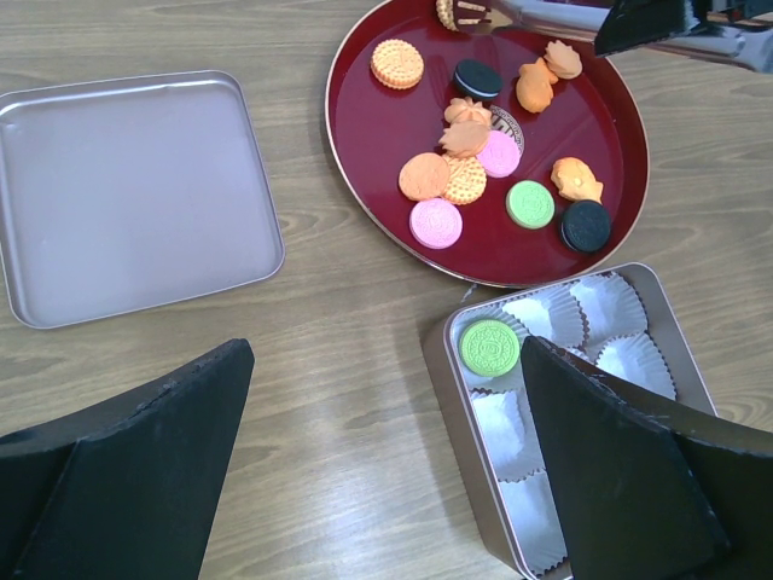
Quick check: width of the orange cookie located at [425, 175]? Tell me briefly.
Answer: About 4 centimetres.
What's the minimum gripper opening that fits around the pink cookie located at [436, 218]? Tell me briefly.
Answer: 4 centimetres or so.
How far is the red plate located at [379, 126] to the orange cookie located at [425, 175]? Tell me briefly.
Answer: About 6 centimetres.
